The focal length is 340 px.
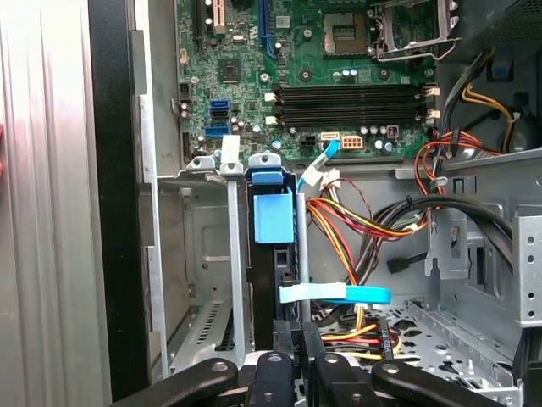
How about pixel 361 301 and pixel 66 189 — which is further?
pixel 66 189

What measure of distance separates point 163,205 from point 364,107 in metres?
0.20

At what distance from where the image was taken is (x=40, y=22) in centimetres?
32.3

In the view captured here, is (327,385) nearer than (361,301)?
Yes

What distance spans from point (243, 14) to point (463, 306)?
1.085 ft

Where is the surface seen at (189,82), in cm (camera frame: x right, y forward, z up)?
(-7.6, 30.9, 11.6)

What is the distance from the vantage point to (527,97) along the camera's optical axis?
1.077ft

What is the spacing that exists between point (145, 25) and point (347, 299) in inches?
6.76

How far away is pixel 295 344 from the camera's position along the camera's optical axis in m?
0.14

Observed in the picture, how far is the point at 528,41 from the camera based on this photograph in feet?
0.95

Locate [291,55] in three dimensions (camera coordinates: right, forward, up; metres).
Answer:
(0.019, 0.313, 0.143)

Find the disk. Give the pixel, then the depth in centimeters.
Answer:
(273, 218), 17.9 centimeters

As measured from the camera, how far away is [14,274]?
0.33m

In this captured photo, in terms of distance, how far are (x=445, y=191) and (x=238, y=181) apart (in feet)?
0.70

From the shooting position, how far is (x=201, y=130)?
1.028ft

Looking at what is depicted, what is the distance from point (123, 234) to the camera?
16.1 cm

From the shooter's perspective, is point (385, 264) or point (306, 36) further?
point (385, 264)

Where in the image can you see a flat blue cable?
[334,293]

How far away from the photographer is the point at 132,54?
161 millimetres
